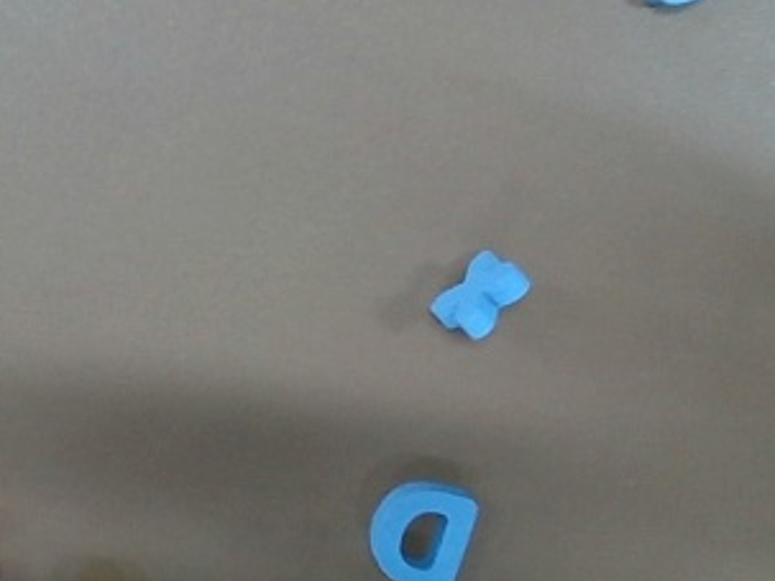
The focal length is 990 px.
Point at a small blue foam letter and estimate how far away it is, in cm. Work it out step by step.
Location: (410, 502)
Edge pixels: (375, 519), (467, 550)
Apparent span = sqrt((467 - 375)^2 + (550 - 519)^2) = 97 px
Actual span ≈ 3.0 cm
Distance from the camera = focal length * actual span / apparent span = 990 * 3.0 / 97 = 30.6 cm
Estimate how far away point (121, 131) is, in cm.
26.7
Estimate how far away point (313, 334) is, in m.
0.286
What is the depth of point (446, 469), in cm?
30.0
